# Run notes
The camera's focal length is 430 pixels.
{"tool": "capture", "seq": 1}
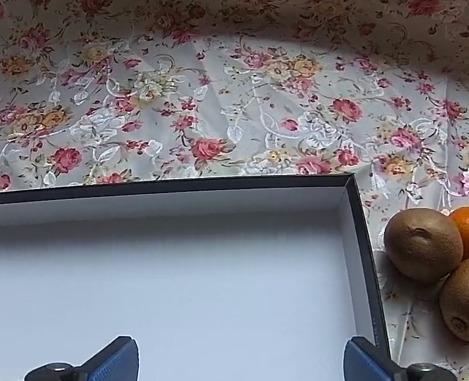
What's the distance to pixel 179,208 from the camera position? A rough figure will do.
28 cm
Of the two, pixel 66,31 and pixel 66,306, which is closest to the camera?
Pixel 66,306
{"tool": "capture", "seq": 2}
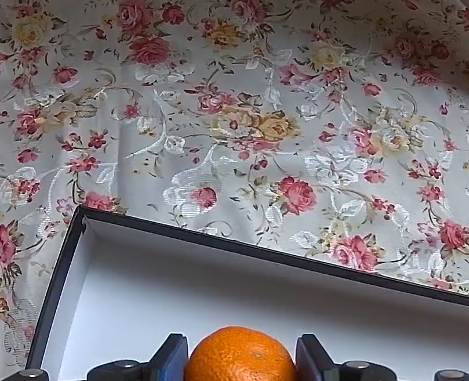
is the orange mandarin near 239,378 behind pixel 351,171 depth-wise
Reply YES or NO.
NO
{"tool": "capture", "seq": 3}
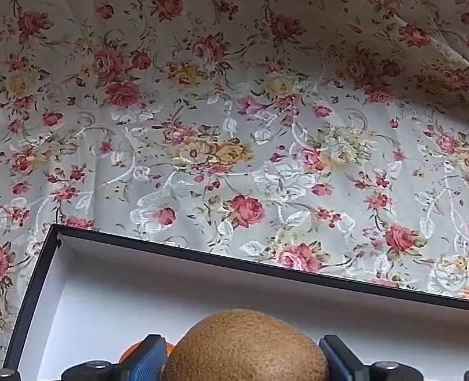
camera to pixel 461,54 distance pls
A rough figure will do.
32 cm
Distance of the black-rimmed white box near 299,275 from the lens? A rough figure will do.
24 cm
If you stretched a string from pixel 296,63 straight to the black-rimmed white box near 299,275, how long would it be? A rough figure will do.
21 cm
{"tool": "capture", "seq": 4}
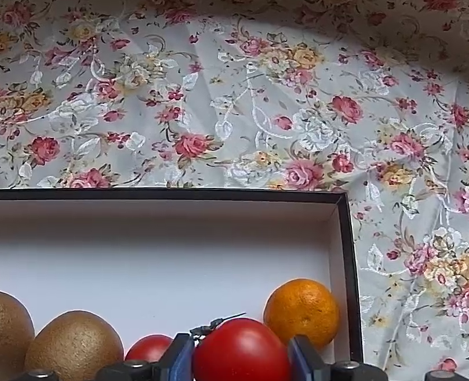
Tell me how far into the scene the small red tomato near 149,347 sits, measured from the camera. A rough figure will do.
21 cm
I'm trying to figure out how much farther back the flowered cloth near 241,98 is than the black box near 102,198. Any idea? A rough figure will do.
8 cm
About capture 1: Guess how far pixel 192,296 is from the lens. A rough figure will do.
26 cm
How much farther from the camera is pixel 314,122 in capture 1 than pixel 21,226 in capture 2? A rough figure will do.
10 cm
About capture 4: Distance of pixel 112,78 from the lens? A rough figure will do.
33 cm
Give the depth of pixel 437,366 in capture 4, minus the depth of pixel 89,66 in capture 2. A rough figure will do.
-7 cm
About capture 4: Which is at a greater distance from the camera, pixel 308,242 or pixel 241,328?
Pixel 308,242
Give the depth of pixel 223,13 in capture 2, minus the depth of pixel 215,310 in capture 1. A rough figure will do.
6 cm
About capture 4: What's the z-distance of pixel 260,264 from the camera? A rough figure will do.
26 cm
